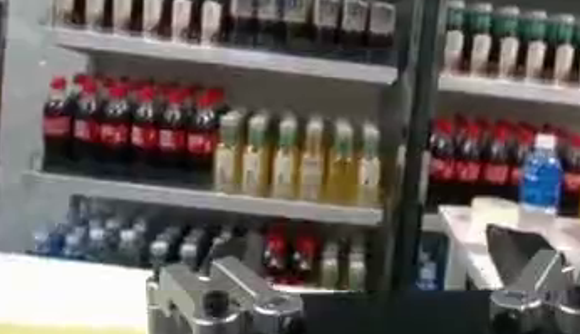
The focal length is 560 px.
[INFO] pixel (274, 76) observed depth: 1.7 m
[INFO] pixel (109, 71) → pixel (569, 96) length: 1.3 m
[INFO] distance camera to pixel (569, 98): 1.3 m
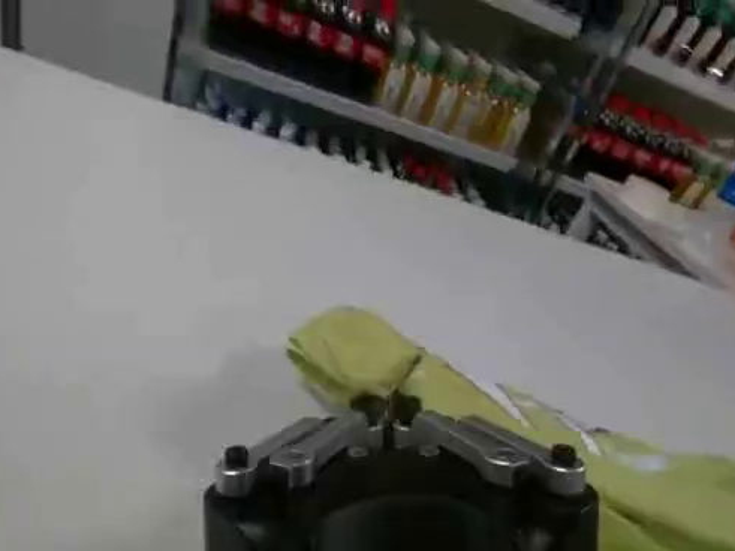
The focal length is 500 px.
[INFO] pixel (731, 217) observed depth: 1.0 m
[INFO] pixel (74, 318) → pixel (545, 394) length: 0.3 m
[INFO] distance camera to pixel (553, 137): 1.3 m
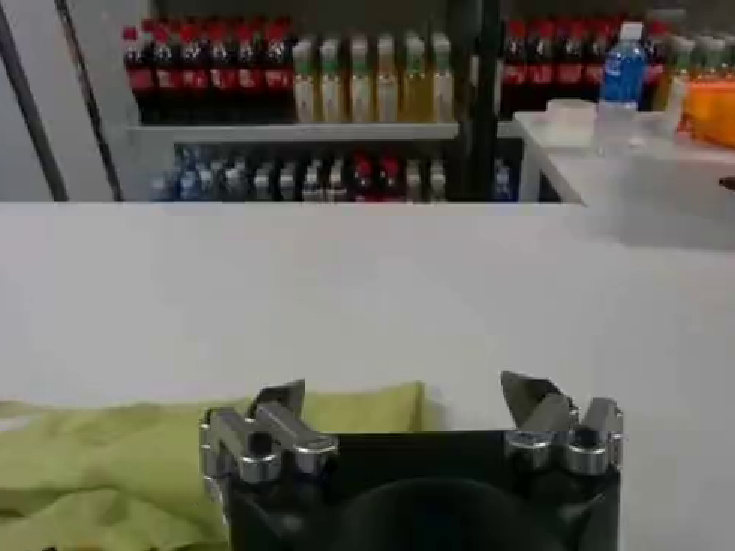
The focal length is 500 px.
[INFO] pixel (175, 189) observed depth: 1.4 m
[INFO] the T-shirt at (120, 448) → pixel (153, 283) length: 0.2 m
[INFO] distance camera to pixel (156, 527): 0.3 m
